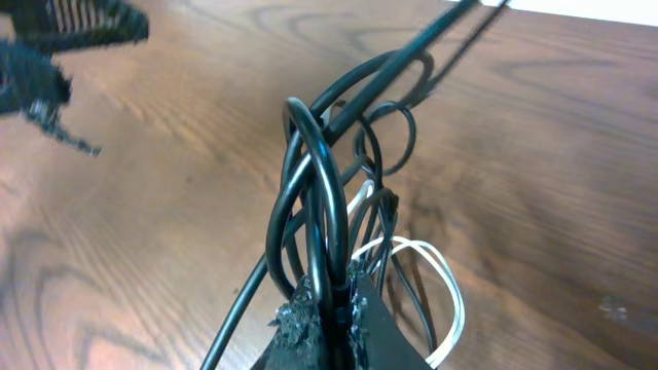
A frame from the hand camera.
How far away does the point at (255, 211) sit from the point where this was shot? approximately 0.350 metres
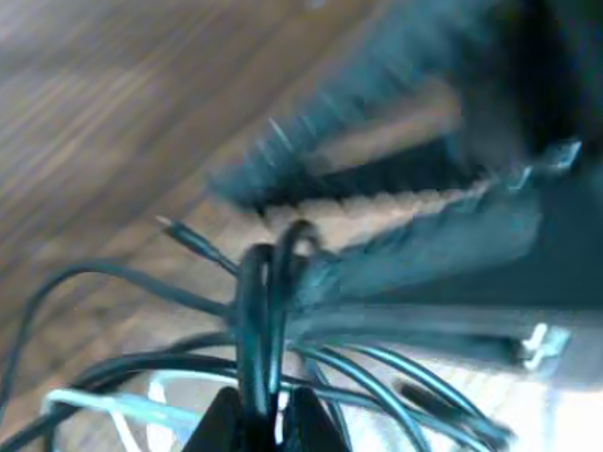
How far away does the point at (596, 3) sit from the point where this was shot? approximately 0.079 metres
